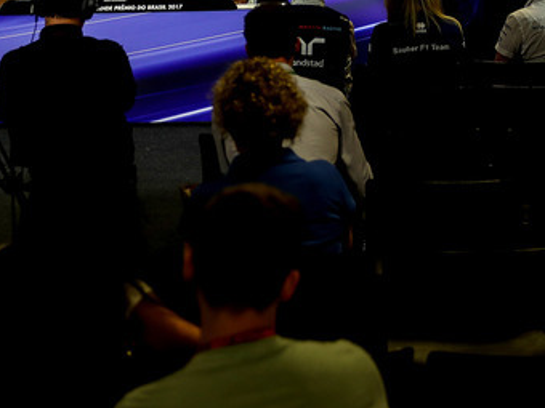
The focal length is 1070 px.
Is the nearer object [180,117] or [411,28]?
[411,28]

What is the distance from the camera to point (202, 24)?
25.2 ft

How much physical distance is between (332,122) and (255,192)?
1.85 metres

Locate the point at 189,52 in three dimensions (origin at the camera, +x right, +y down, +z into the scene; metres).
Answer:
(-0.60, -1.12, 7.79)

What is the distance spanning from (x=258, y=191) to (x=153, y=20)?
20.4 ft

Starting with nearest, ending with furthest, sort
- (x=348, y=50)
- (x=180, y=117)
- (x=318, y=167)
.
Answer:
(x=318, y=167) → (x=348, y=50) → (x=180, y=117)

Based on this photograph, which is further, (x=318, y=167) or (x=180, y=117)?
(x=180, y=117)

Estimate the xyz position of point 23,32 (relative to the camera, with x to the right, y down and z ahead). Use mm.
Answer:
(-1852, -1275, 7777)

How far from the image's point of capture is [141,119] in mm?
8109

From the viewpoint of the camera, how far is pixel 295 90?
2.71 metres

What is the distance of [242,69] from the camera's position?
273cm

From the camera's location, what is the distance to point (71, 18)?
3.38 metres

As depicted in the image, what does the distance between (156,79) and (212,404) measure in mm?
6542

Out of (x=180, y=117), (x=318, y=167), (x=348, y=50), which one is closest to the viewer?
(x=318, y=167)

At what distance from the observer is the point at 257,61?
2785mm

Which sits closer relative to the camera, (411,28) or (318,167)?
(318,167)

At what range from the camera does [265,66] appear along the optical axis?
2743mm

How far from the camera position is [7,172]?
383 cm

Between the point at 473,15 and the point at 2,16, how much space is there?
3.67 m

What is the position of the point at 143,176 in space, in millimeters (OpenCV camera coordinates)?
(-779, -163, 6445)

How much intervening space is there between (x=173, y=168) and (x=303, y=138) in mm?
3309

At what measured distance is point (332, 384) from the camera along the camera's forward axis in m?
1.57

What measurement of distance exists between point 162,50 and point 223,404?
21.2 feet
